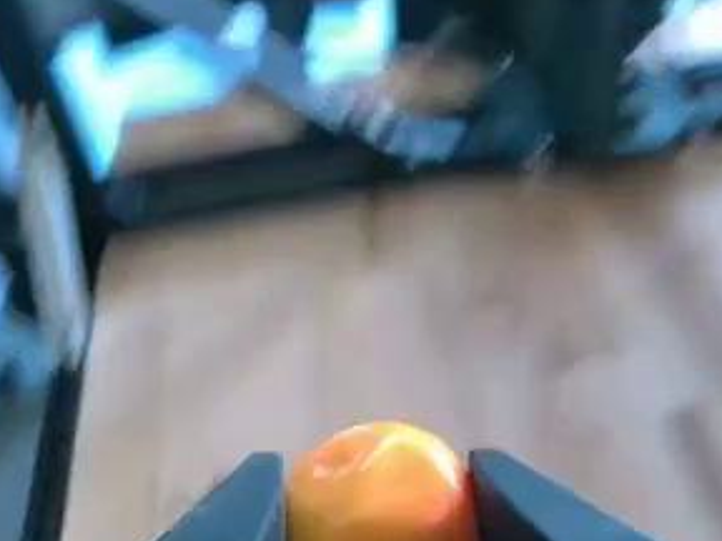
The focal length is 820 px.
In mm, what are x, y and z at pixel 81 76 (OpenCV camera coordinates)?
(-182, -126, 526)

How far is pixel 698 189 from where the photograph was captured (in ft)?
1.804

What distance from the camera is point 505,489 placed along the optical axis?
9.0 cm

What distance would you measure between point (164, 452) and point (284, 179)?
0.229 m

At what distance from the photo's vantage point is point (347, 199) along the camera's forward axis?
585 millimetres

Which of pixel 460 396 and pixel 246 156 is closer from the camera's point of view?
pixel 460 396

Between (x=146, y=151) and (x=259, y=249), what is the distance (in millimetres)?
159

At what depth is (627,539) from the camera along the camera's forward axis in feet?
0.252

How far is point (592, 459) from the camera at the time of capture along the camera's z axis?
40.3 cm

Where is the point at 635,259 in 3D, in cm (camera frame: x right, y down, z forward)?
(16.6, -0.6, 50.8)

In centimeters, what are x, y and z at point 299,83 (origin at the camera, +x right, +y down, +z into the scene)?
(-4.1, -12.0, 53.8)

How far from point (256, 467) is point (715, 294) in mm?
439

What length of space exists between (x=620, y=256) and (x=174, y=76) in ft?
1.415

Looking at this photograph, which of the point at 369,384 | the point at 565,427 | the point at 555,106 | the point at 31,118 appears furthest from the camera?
the point at 555,106

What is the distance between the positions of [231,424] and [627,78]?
1.161 feet

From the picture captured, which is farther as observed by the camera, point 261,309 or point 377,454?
point 261,309

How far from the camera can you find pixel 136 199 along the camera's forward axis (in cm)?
58.2

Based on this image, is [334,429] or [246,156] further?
[246,156]

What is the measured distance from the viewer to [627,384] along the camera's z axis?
436 mm

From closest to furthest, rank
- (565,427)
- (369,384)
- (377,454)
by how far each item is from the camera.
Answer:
(377,454) → (565,427) → (369,384)

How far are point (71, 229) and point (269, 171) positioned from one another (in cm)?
14.7

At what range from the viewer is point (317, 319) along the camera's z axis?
1.637 feet

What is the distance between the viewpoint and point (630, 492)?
0.388 metres
